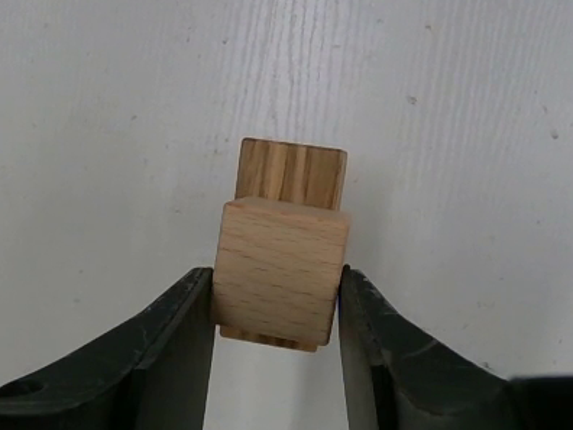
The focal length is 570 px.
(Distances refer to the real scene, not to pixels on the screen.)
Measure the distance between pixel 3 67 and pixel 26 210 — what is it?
72 millimetres

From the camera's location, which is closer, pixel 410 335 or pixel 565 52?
pixel 410 335

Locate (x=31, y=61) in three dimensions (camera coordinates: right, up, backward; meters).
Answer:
(-0.125, 0.075, -0.279)

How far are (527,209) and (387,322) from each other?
0.572 ft

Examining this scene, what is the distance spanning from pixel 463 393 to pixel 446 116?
200mm

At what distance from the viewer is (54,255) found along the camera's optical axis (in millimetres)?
287

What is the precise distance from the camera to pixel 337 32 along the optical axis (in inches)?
10.06

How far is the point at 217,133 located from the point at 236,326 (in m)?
0.15

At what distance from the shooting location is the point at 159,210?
27.6 cm

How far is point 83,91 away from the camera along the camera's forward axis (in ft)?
0.91

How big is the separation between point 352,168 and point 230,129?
2.35 inches

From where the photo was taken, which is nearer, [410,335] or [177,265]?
[410,335]

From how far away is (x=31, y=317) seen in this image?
0.959 feet

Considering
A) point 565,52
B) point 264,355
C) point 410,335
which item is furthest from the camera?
point 264,355

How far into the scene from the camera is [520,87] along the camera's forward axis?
0.808 ft

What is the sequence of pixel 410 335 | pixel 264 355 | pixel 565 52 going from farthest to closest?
pixel 264 355, pixel 565 52, pixel 410 335

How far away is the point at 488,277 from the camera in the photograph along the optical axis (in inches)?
10.08

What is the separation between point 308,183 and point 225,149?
0.12 m

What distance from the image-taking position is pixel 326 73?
0.26m

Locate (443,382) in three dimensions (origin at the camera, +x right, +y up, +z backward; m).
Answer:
(0.021, -0.022, -0.074)

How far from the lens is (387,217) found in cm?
26.0

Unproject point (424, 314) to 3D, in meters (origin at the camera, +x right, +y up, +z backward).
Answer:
(0.064, -0.046, -0.262)

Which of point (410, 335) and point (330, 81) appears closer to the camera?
point (410, 335)
